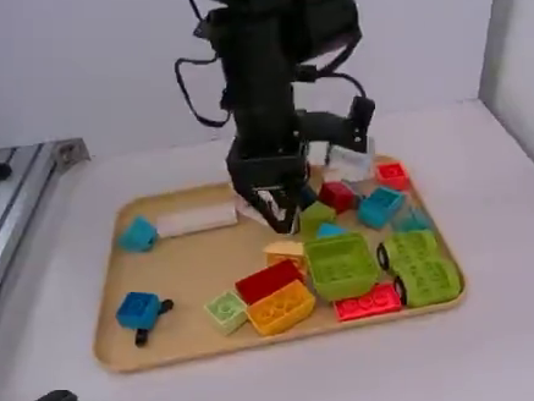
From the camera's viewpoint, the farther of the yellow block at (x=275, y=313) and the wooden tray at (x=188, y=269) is the wooden tray.
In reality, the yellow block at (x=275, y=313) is 37 mm wide.
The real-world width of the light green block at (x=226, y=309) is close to 34 mm.
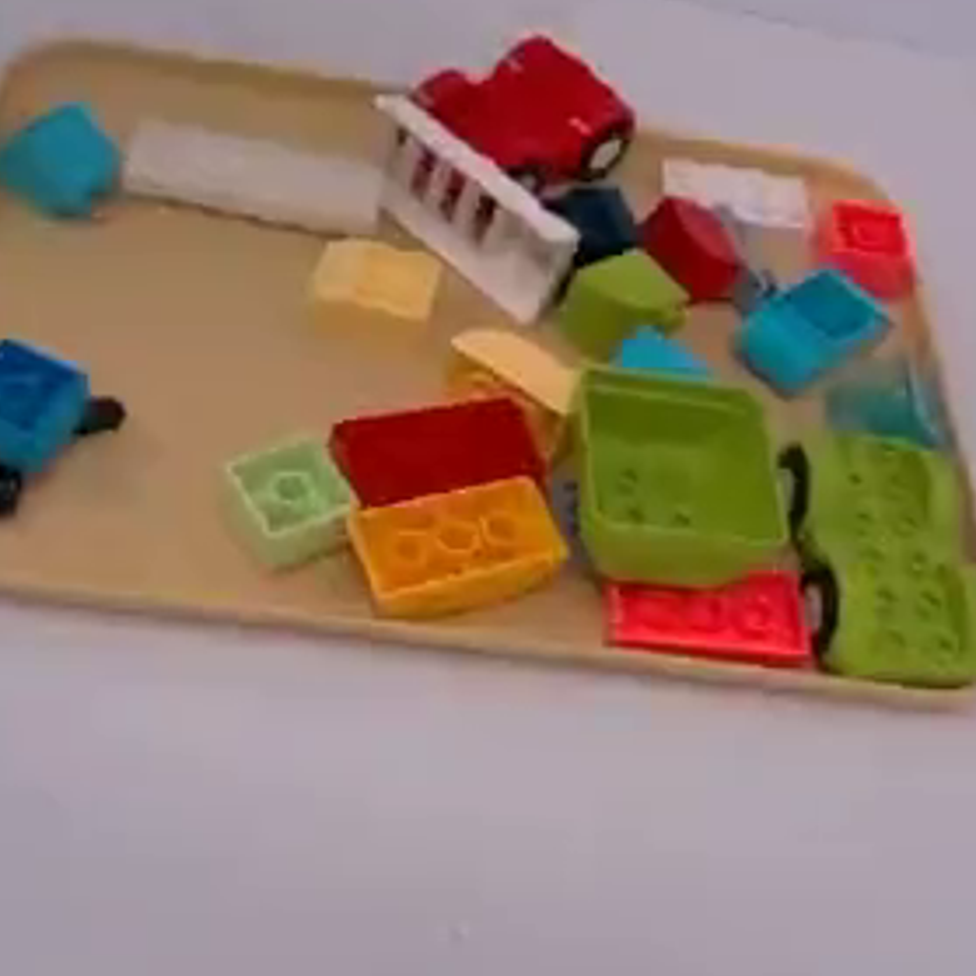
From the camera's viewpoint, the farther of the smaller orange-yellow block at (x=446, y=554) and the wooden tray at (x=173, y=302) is the wooden tray.
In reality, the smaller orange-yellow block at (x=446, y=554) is 37 mm wide.
